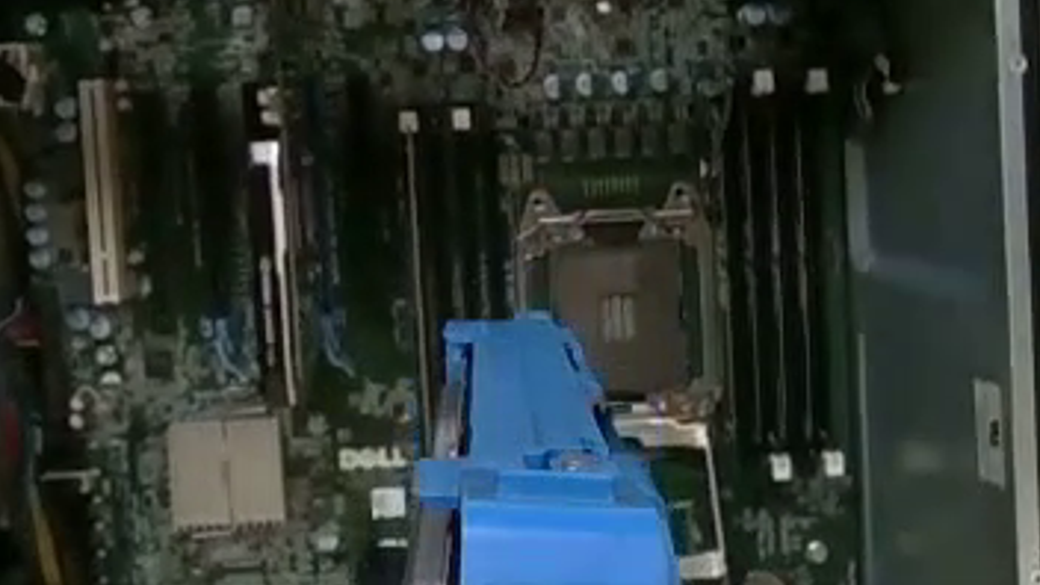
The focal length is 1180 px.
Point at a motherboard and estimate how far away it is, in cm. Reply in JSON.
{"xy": [291, 166], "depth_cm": 40.0}
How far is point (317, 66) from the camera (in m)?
0.46
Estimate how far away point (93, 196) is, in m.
0.46
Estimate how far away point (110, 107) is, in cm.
45.5
